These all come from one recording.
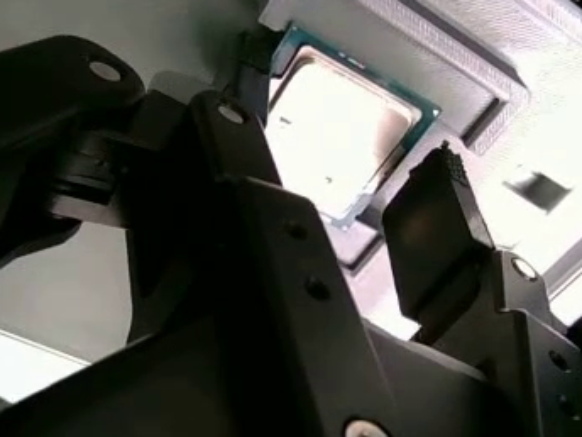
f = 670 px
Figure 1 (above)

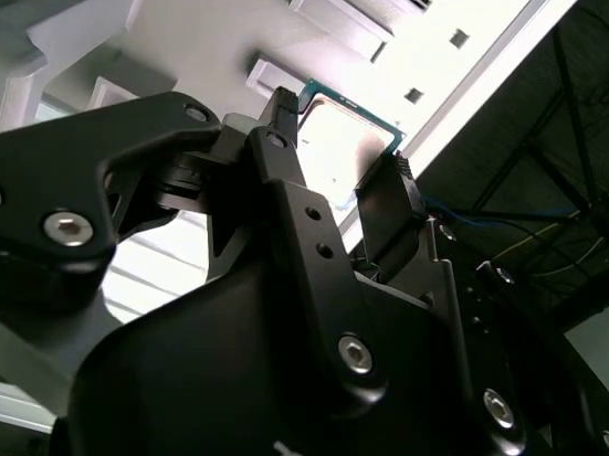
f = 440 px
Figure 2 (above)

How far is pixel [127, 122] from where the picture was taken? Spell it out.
Nine centimetres
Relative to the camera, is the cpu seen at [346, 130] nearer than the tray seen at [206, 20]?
Yep
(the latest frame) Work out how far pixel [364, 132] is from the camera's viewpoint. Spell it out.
Fifteen centimetres
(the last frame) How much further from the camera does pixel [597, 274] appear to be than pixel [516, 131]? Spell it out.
Thirty-two centimetres
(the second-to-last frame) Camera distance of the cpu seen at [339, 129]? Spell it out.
Fifteen centimetres
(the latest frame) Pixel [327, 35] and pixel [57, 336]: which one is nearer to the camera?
Pixel [57, 336]
